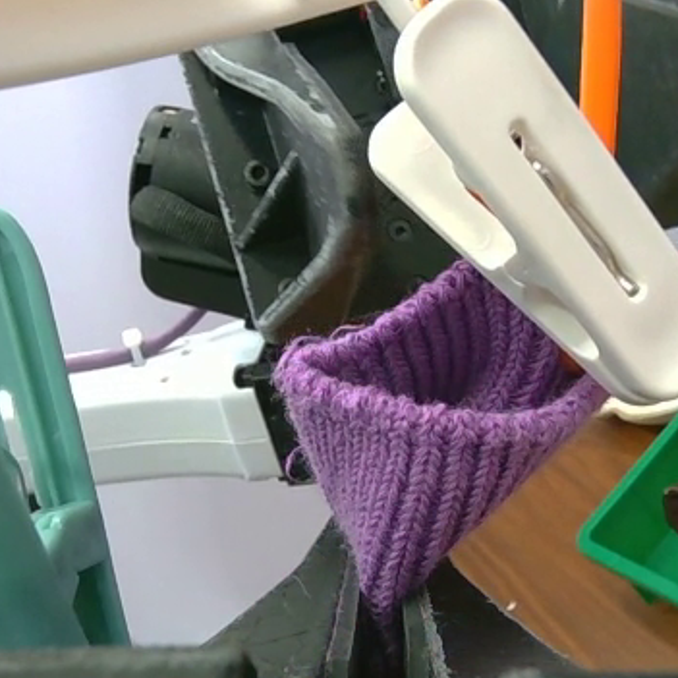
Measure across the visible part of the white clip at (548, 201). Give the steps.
Real size: about 2.3 cm
Edge pixels: (468, 260), (610, 157)
Apparent size = sqrt((610 - 468)^2 + (260 - 157)^2) = 175 px
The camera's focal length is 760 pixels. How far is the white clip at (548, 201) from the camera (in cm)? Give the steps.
Depth = focal length * real size / apparent size = 760 * 2.3 / 175 = 10.0 cm
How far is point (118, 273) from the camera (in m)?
0.706
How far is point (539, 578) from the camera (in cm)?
64.6
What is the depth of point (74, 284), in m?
0.697
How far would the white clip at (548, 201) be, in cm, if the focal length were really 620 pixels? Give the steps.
Depth = focal length * real size / apparent size = 620 * 2.3 / 175 = 8.1 cm
